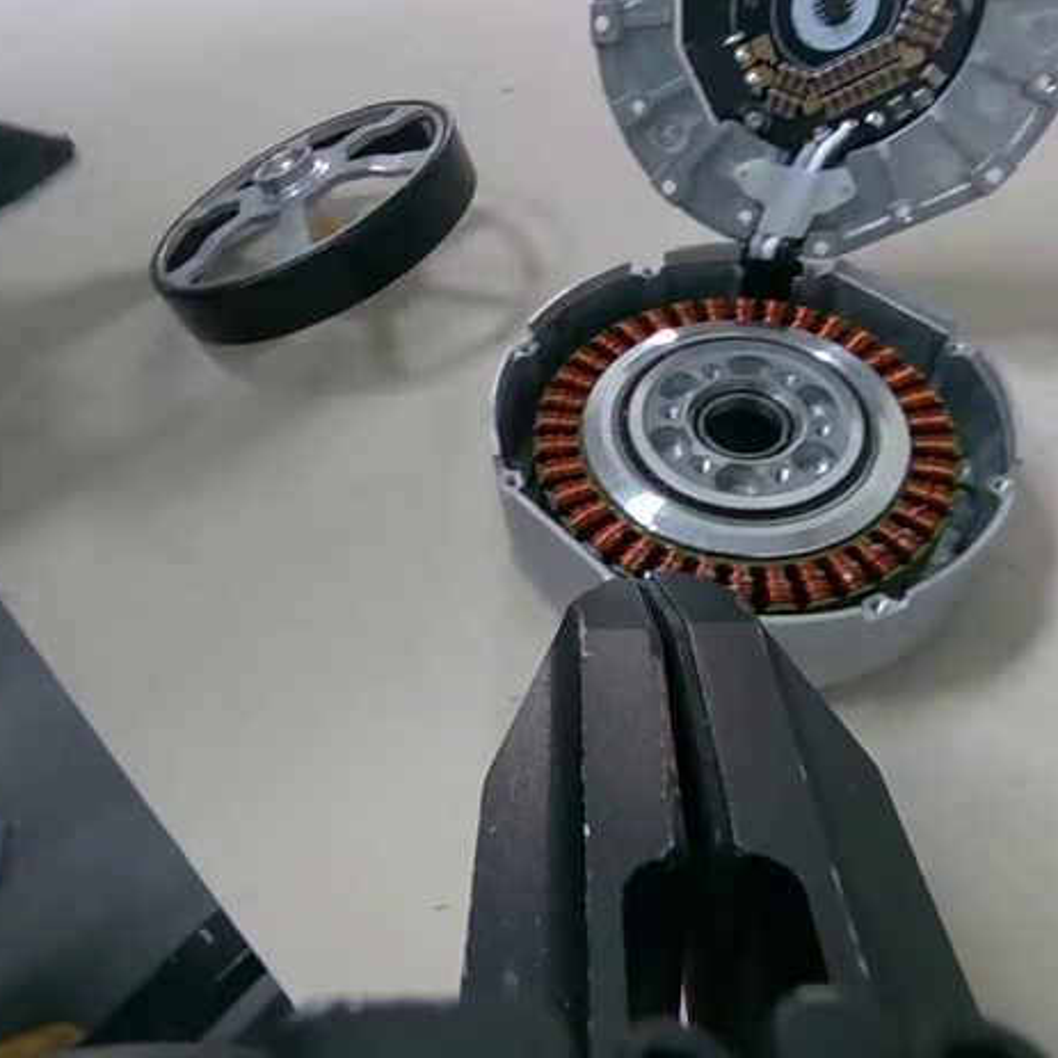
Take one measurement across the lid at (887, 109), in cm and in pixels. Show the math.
Real size: about 8.4 cm
Opposite edges: (613, 109), (1056, 109)
Apparent size = 1056 - 613 = 443 px
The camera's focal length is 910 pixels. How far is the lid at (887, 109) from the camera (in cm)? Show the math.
Distance from the camera = focal length * real size / apparent size = 910 * 8.4 / 443 = 17.3 cm
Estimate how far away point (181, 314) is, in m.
0.202
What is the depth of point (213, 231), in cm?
21.9
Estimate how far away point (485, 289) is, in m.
0.234
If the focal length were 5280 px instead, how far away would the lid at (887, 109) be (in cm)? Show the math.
Distance from the camera = focal length * real size / apparent size = 5280 * 8.4 / 443 = 100.1 cm
